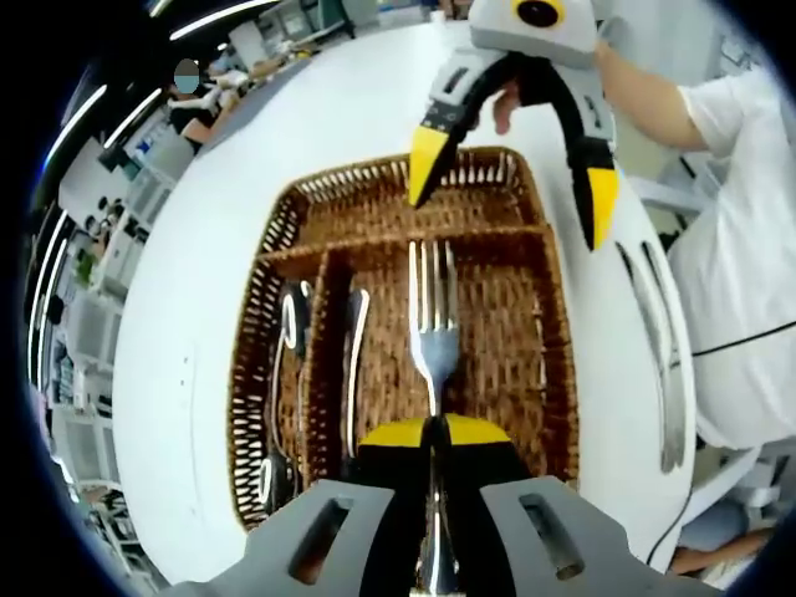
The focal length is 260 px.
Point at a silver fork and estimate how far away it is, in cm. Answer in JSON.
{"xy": [432, 291], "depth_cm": 15.0}
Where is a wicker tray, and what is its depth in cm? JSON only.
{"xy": [341, 229], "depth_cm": 25.1}
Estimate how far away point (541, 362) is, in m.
0.17
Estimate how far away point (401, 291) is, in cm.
21.3
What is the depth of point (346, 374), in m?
0.19
